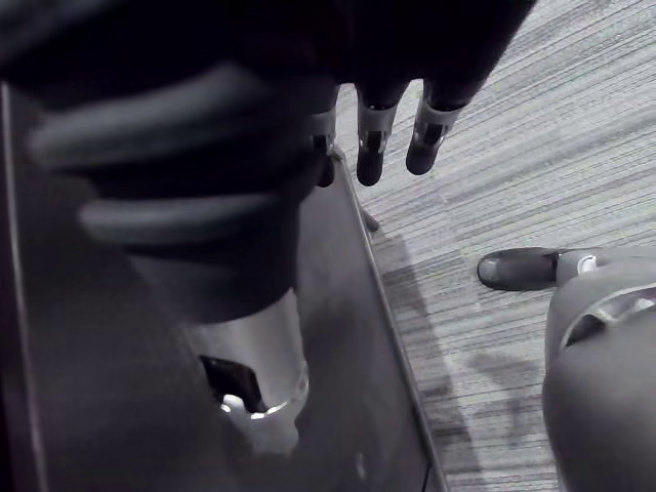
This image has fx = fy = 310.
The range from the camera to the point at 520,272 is 19 inches.
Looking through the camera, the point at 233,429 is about 5 inches away.
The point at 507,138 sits 21 inches from the camera.
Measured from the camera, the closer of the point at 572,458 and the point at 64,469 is the point at 64,469.
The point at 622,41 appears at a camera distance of 18 inches.
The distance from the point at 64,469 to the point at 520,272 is 22 inches.
